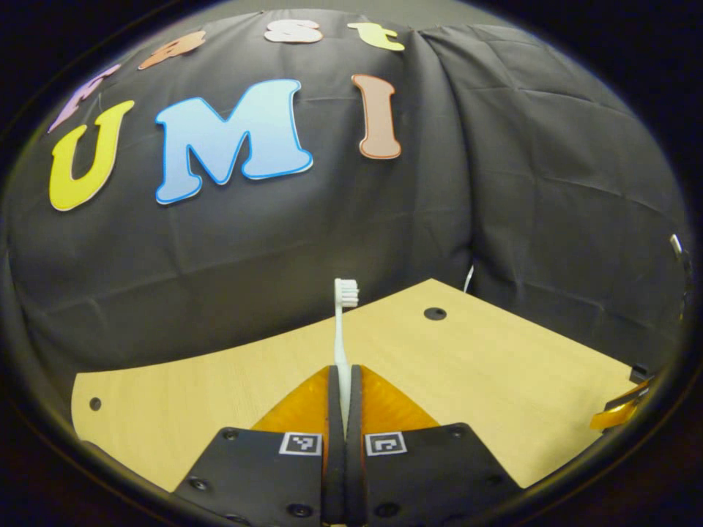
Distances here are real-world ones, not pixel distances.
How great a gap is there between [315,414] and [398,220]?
63.5 centimetres

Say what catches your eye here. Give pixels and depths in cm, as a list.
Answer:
- booth wall (242, 241): 51.1 cm
- toothbrush (343, 367): 12.2 cm
- desk (205, 395): 29.2 cm

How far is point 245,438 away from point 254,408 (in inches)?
13.49

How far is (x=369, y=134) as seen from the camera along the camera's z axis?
548 mm

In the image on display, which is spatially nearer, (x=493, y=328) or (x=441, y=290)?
(x=493, y=328)

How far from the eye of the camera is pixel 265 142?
467 millimetres

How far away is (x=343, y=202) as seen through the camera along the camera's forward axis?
576 mm

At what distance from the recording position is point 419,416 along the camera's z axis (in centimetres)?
7.4

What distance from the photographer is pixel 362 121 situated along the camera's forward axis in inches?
20.97

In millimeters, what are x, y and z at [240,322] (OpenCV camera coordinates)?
(-289, 174, 546)

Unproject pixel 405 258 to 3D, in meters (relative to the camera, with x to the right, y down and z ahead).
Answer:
(0.166, -0.020, 0.706)

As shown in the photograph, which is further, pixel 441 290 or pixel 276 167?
pixel 441 290

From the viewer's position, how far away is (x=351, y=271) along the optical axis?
0.634 meters

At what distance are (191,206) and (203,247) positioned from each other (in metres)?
0.115

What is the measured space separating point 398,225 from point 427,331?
346mm

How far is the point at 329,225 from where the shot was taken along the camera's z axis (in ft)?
1.936

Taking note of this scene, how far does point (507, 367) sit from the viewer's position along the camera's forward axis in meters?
0.338
